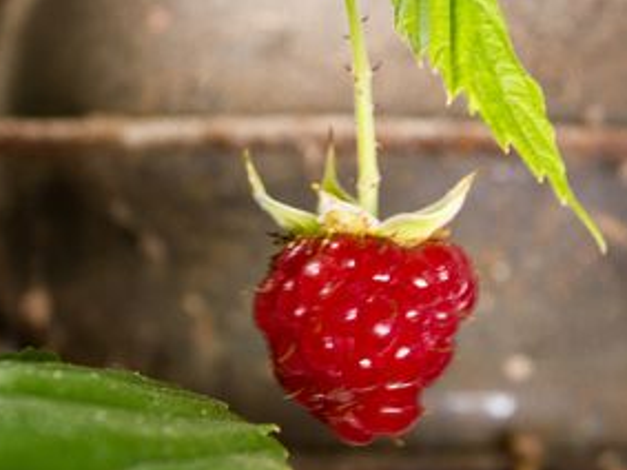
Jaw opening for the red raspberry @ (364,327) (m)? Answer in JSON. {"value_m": 0.019}
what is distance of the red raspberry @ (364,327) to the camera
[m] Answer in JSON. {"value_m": 0.212}
